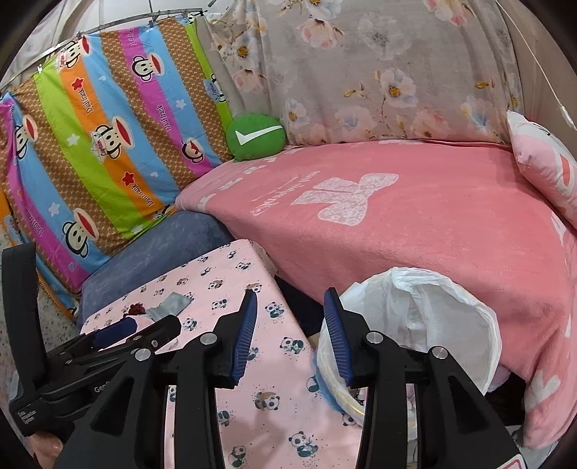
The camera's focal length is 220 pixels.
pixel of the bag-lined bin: (x=426, y=318)
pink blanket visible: yes
